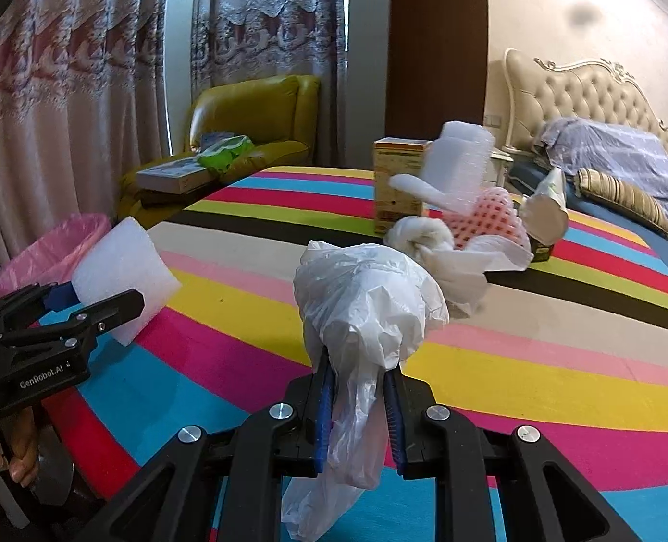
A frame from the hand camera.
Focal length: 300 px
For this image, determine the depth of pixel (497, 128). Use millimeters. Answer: Close to 1604 millimeters.
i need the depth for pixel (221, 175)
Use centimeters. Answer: Pixel (221, 175) sits about 123 centimeters away.
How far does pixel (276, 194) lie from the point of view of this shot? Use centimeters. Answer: Depth: 45 centimeters.
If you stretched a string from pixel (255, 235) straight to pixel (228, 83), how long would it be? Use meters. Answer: The distance is about 1.96 meters.
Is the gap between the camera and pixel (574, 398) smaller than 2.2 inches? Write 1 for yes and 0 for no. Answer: 0
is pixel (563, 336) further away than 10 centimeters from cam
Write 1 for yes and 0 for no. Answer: 1
